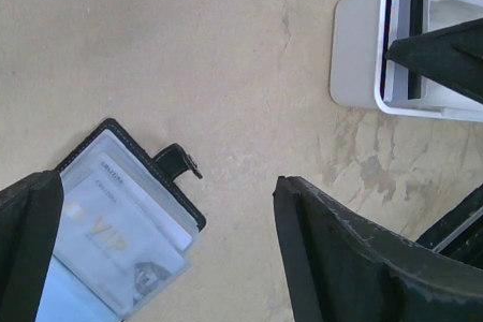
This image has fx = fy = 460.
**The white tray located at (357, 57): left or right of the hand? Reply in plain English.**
Relative to the end effector, the white tray located at (357, 57) falls on the right.

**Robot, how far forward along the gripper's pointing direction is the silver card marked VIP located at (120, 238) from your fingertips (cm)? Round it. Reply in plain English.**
The fingertips would draw even with the silver card marked VIP located at (120, 238) after a forward move of 5 centimeters.

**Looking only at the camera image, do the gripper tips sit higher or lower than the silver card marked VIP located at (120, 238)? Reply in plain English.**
In the camera image, the gripper tips appear higher than the silver card marked VIP located at (120, 238).

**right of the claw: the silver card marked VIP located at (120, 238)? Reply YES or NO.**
NO

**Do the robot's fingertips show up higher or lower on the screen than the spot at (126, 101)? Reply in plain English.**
In the image, the robot's fingertips appear lower than the spot at (126, 101).

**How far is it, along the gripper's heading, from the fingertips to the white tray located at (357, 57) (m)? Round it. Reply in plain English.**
The forward distance from the fingertips along the tool axis to the white tray located at (357, 57) is 0.18 meters.

